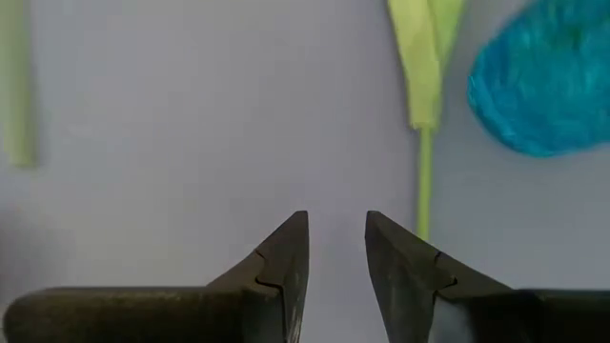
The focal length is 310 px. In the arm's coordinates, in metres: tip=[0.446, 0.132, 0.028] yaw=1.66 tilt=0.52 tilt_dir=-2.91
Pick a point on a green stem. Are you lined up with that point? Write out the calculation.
Green stem: at (421, 194)
Going straight down, the gripper lands at: (337, 224)
Error right in the image ≈ 0.038 m
Error up in the image ≈ 0.013 m
Image right, in the arm's axes = (cos(yaw), sin(yaw)) = (cos(1.66), sin(1.66)) = (-0.089, 0.996)
Image up, in the arm's axes = (-sin(yaw), cos(yaw)) = (-0.996, -0.089)
Move = error right × image right + error up × image up = 0.038 × (-0.089, 0.996) + 0.013 × (-0.996, -0.089) = (-0.016, 0.037) m
Goal = tip + move = (0.446, 0.132) + (-0.016, 0.037) = (0.430, 0.169) m
Distance to move = √((-0.016)² + 0.037²) = 0.040 m
Lined up (within 0.02 m)? 0.040 ≥ 0.02, so no
